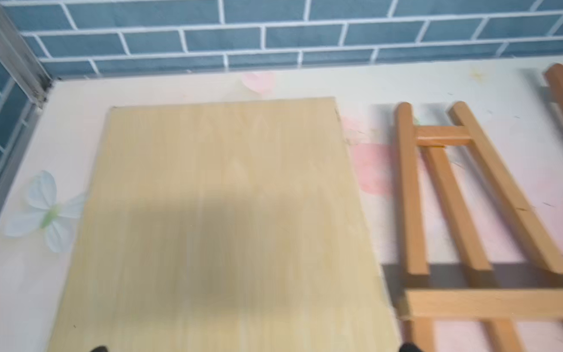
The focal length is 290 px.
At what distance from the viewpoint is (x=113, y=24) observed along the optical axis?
1.334 ft

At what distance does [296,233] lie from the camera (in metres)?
0.30

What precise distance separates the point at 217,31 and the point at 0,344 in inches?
17.02

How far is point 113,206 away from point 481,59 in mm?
609

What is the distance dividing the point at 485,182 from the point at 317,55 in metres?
0.29

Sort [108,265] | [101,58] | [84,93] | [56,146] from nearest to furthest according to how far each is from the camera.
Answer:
[108,265] → [56,146] → [84,93] → [101,58]

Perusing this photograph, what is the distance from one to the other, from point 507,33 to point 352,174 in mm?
387

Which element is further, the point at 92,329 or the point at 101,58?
the point at 101,58

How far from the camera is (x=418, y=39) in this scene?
0.49 metres

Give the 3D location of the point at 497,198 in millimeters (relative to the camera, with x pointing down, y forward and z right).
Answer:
(24, 340, 233)

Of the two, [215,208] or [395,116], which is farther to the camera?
[395,116]

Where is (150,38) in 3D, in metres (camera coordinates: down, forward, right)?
(-0.197, 0.430, -0.204)

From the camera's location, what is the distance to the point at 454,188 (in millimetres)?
348

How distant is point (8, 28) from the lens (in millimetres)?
378

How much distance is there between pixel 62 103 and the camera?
1.286 ft

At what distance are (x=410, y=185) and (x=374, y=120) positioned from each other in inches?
4.53

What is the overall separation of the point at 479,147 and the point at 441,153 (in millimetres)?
37

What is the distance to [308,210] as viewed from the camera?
1.031 feet

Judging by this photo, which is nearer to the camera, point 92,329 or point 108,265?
point 92,329

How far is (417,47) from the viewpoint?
501 millimetres

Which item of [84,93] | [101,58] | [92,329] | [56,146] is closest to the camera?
[92,329]

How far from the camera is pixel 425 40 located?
495 mm

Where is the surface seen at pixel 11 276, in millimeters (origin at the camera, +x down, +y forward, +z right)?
(96, 265, -277)
